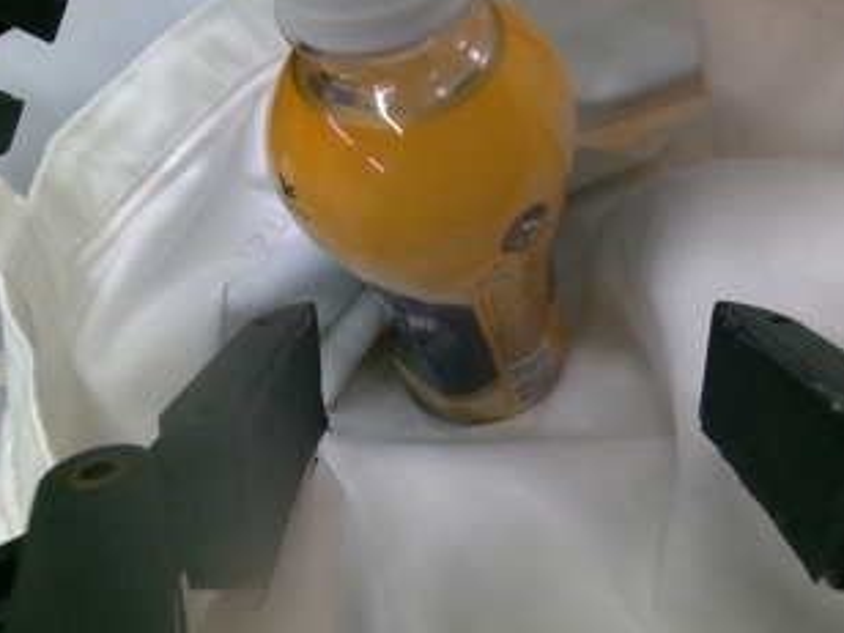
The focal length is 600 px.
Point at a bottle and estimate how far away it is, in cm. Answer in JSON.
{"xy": [423, 132], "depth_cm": 9.4}
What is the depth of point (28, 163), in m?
0.30
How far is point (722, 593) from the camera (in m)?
0.11
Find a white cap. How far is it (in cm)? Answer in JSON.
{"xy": [341, 12], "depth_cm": 7.7}
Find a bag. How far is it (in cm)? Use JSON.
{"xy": [563, 519], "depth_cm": 12.5}
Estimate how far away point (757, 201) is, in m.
0.13
